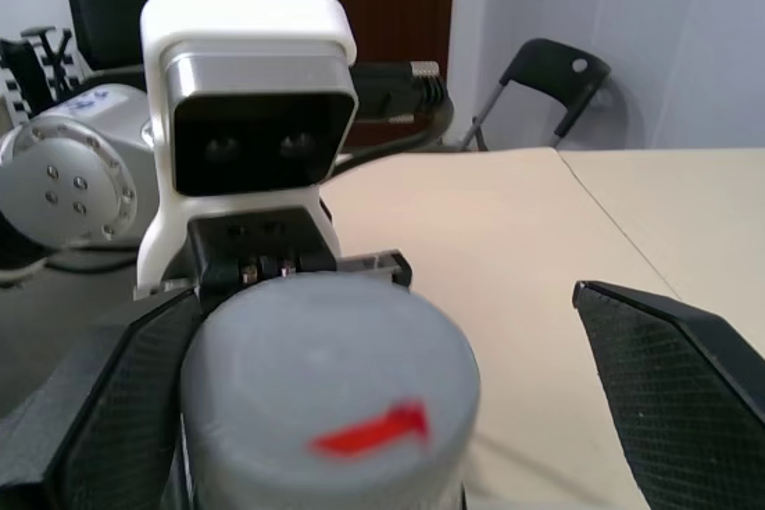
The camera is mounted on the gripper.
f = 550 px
Operator: How wide do my fingers need to spread to hold the grey lid? Use cm.
Robot: 4.6
Operator: Please tell me the depth of the grey lid as seen from the camera. Use cm.
Robot: 8.3
